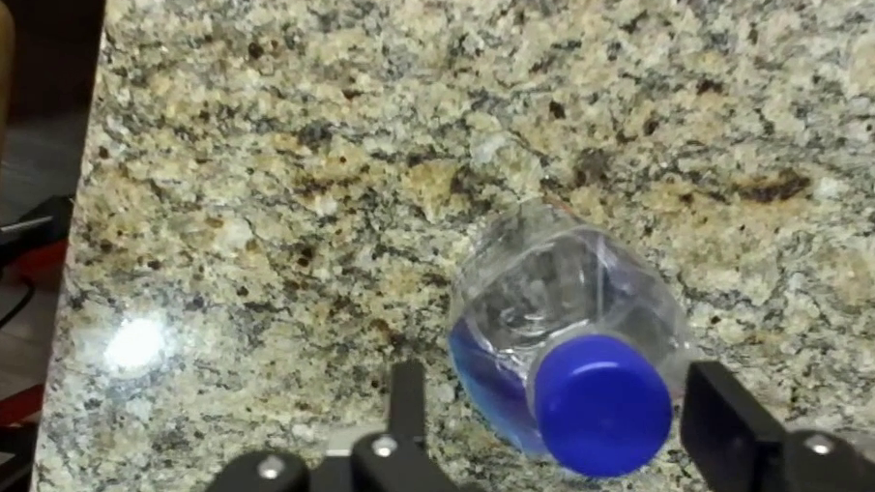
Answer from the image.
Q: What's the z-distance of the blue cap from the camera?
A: around 155 millimetres
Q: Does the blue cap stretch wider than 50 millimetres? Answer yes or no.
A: no
